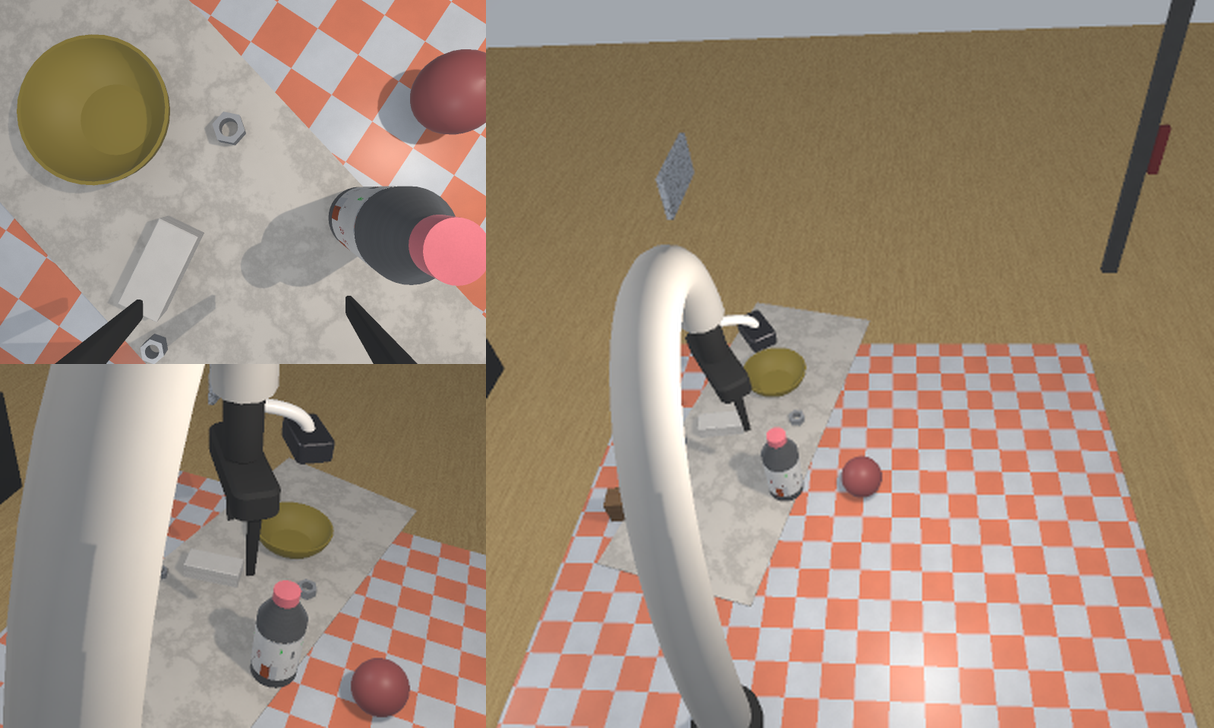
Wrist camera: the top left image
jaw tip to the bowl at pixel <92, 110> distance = 23.2 cm
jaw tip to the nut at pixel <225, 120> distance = 16.7 cm
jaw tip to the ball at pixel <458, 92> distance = 20.6 cm
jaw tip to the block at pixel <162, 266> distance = 12.6 cm
